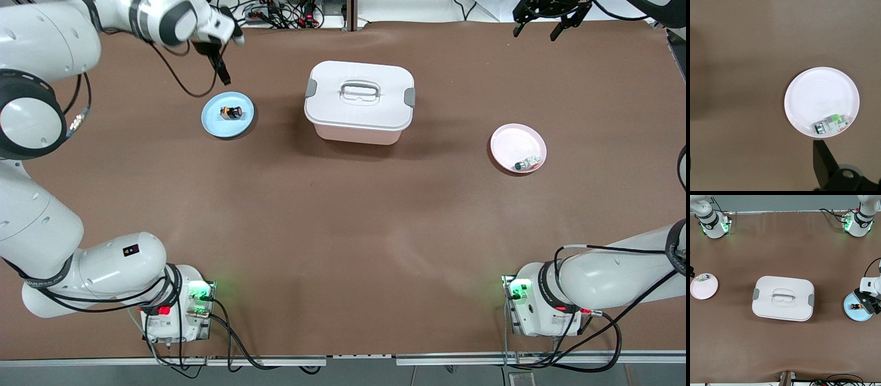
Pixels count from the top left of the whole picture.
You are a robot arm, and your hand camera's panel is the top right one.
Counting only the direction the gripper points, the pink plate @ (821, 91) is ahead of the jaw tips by 36.2 centimetres.
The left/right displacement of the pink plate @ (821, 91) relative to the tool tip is 15.4 centimetres to the right.
